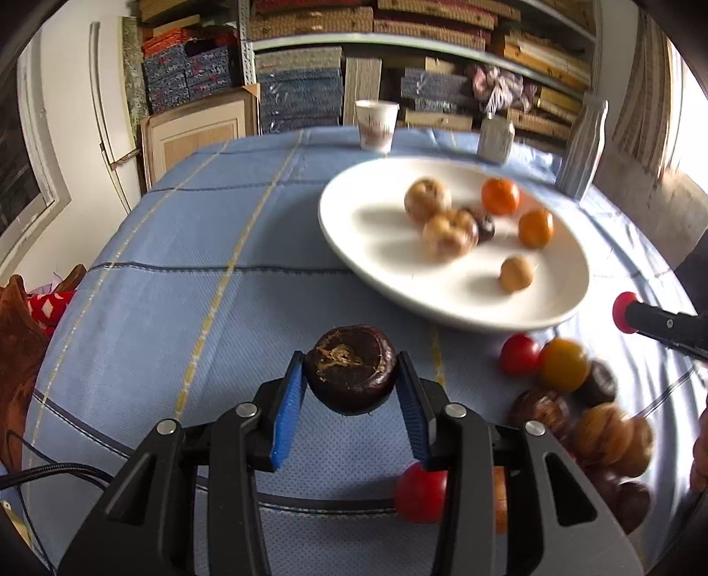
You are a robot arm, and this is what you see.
1. Please compare the spot at <281, 476> and the spot at <403, 256> and say which is nearer to the camera. Return JSON.
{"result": "spot at <281, 476>"}
2. Tell which is farther away: the spot at <316, 524> or the spot at <563, 260>. Return JSON.
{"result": "spot at <563, 260>"}
3. Determine the distance from the spot at <403, 256> to the spot at <281, 476>. I need it in millimetres. Return JSON.
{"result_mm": 177}
4. Is the spot at <263, 274> nearer to the point the photo was taken from than the spot at <469, 343>? Return JSON.
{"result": false}
5. Along the viewing direction, how far away is the spot at <321, 458>, in millimetres? Return JSON.
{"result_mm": 121}
6. how far between the spot at <469, 343> and the spot at <316, 524>
I need it in millimetres. Return JSON.
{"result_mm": 144}
